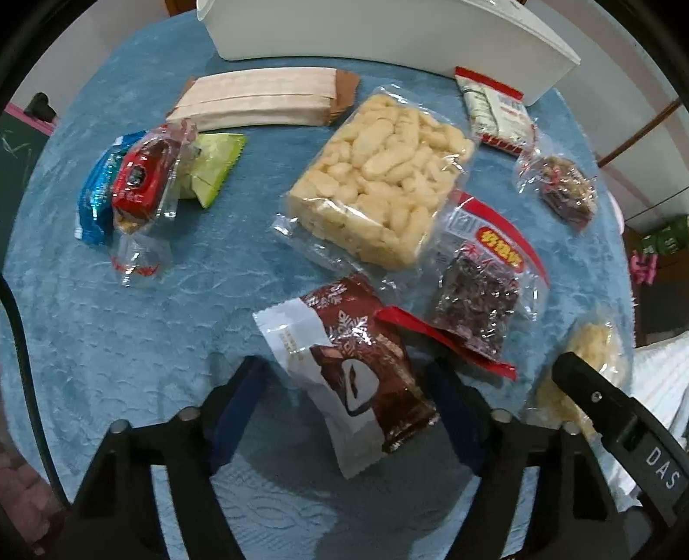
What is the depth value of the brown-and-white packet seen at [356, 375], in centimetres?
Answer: Its depth is about 9.0 centimetres.
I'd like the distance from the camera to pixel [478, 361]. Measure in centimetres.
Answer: Looks like 9.7 centimetres.
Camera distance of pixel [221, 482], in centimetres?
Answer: 8.0 centimetres, roughly.
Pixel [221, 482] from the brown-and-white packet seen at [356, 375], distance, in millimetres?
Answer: 78 millimetres or so.
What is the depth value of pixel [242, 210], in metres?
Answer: Approximately 0.108 metres.
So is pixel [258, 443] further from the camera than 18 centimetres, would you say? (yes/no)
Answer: No
